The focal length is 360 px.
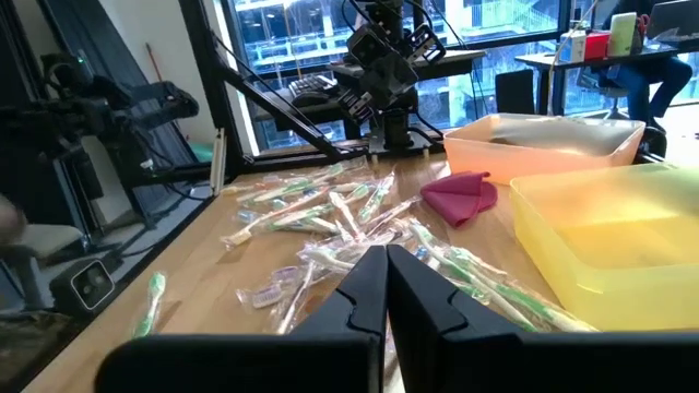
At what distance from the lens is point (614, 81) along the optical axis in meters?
3.074

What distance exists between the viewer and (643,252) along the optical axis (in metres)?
0.357

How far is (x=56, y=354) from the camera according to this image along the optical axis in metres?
0.338

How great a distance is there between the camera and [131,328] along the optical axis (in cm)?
35.7

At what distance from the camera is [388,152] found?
28.62 inches

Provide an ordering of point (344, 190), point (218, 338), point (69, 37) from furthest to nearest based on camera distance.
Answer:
point (69, 37) > point (344, 190) > point (218, 338)

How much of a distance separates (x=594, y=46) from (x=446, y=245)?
236.7cm

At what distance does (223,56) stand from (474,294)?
64.7cm

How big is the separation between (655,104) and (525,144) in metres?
3.195

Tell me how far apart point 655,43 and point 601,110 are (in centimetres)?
124.0

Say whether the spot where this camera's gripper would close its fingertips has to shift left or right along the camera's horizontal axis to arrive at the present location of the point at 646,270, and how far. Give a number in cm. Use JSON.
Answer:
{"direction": "right", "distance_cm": 19.0}

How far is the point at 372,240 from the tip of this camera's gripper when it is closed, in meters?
0.309

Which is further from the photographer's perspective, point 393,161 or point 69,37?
point 69,37

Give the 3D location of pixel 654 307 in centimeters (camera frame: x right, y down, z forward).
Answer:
(22.1, 8.3, 26.0)

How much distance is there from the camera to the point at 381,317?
2.47 inches

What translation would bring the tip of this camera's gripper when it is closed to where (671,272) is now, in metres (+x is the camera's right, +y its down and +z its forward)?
(0.207, 0.034, 0.133)

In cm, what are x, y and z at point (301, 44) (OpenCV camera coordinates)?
(-56.8, -157.3, 364.1)

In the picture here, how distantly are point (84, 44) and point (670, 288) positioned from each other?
3110 millimetres

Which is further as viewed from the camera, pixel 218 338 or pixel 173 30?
pixel 173 30

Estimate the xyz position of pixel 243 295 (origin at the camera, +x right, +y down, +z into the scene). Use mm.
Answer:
(-124, 108, 382)

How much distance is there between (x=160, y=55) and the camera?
291.2 cm

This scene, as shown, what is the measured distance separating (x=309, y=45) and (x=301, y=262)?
3.636m

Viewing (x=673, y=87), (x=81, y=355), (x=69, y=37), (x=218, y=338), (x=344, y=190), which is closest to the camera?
(x=218, y=338)

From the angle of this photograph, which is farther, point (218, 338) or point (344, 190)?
point (344, 190)

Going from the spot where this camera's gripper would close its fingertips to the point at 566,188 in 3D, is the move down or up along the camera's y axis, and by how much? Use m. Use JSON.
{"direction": "up", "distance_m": 0.028}

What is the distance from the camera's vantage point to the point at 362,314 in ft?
0.206

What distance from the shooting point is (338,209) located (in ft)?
1.681
